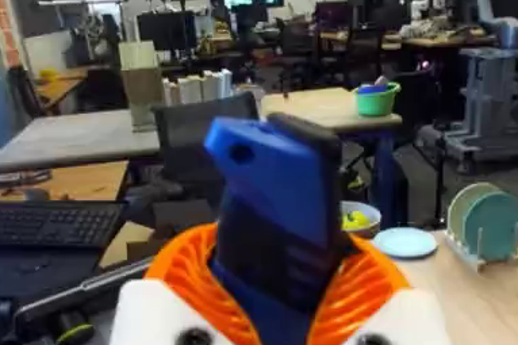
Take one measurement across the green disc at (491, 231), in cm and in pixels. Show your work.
Actual size ≈ 11.3 cm
Endpoints: (479, 256), (510, 195)
Apparent size = sqrt((510 - 479)^2 + (256 - 195)^2) = 68 px
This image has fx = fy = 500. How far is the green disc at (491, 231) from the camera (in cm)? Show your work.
Distance = focal length * actual size / apparent size = 500 * 11.3 / 68 = 83.1 cm
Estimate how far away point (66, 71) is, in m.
4.985
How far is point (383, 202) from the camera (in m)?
2.106
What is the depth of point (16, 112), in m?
2.851
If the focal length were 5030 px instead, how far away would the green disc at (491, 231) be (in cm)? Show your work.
Distance = focal length * actual size / apparent size = 5030 * 11.3 / 68 = 835.9 cm
